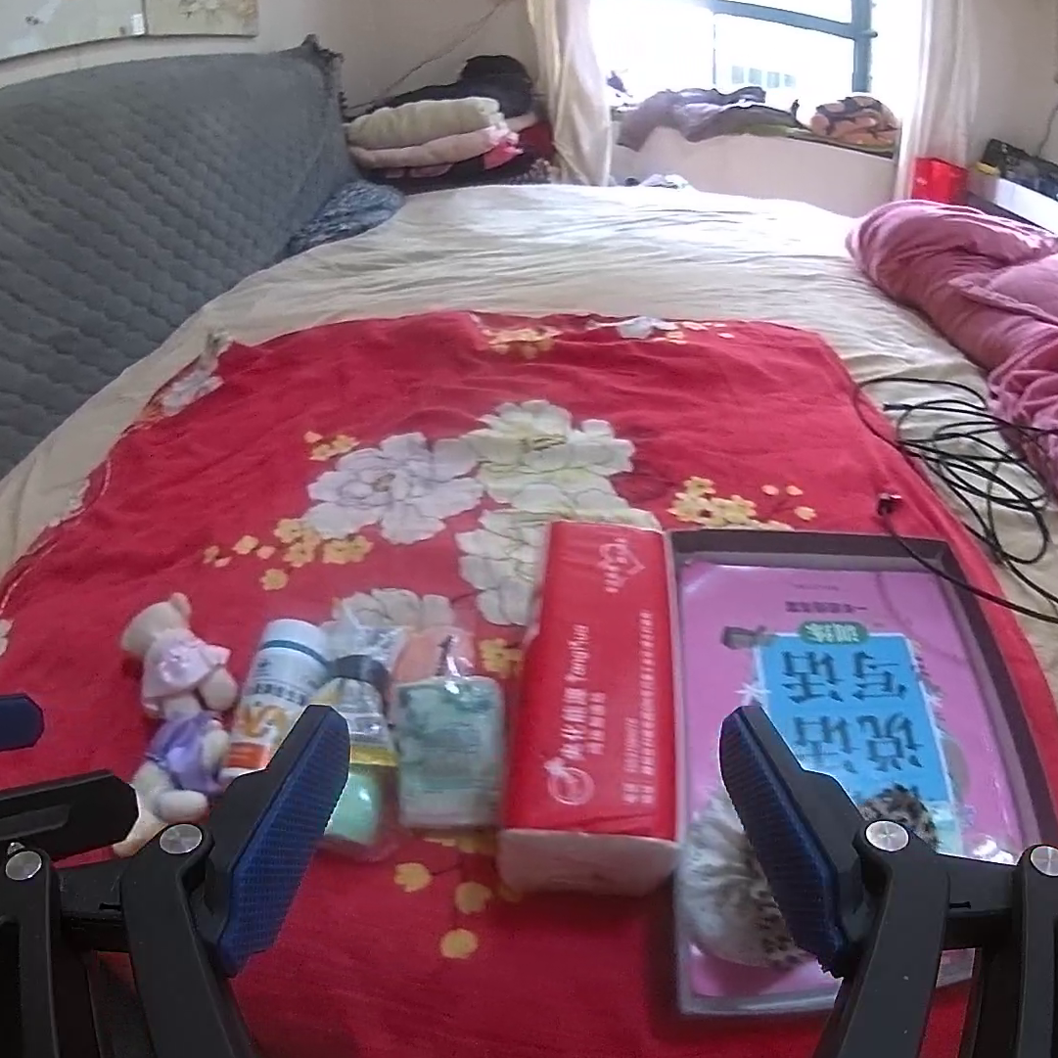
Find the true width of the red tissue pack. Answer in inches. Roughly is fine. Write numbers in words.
three inches
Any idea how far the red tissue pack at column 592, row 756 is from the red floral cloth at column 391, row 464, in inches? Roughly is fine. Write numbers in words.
fifteen inches
